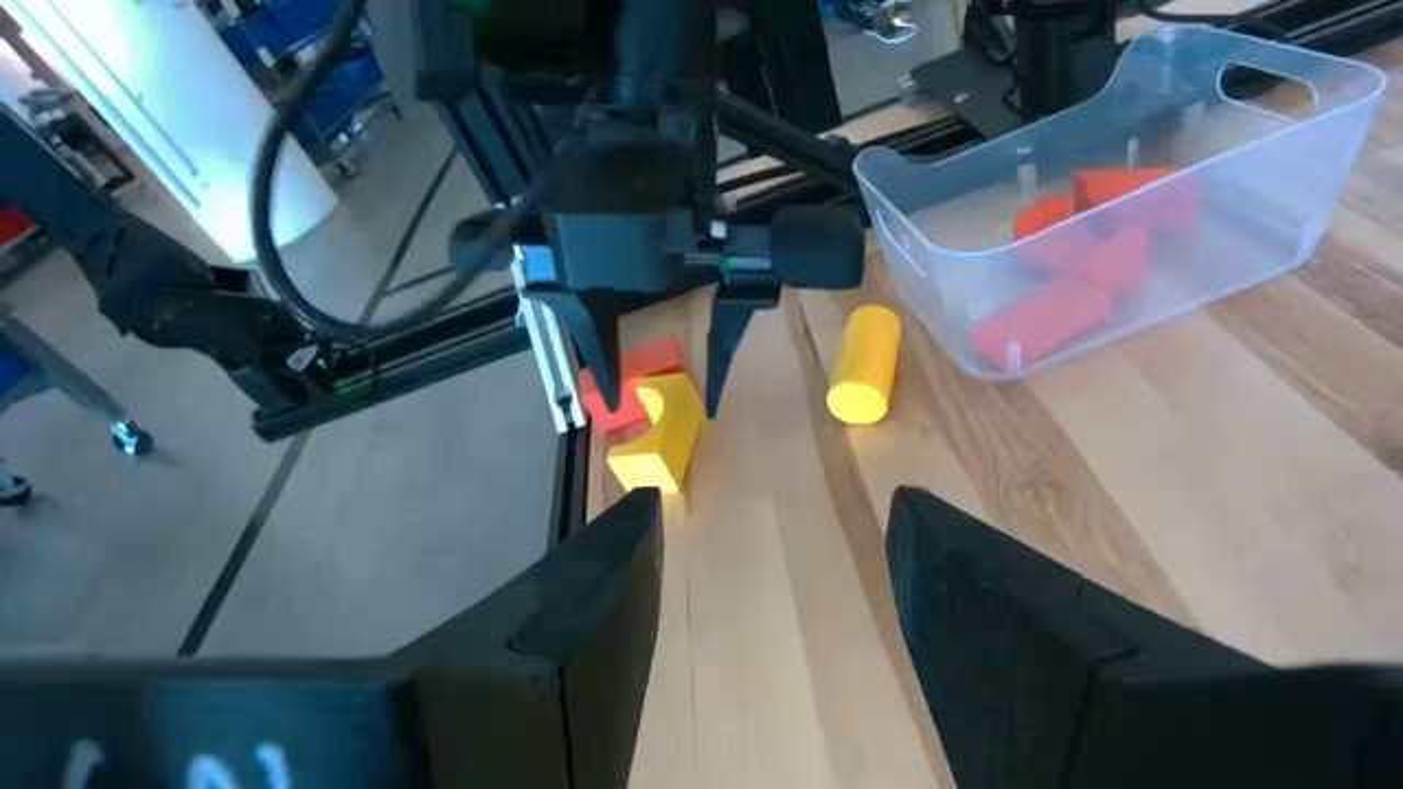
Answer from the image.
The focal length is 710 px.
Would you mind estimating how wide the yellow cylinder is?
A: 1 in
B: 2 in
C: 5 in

A

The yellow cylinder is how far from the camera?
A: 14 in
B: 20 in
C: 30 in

A

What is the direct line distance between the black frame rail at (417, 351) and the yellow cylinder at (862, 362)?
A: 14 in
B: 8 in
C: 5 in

A

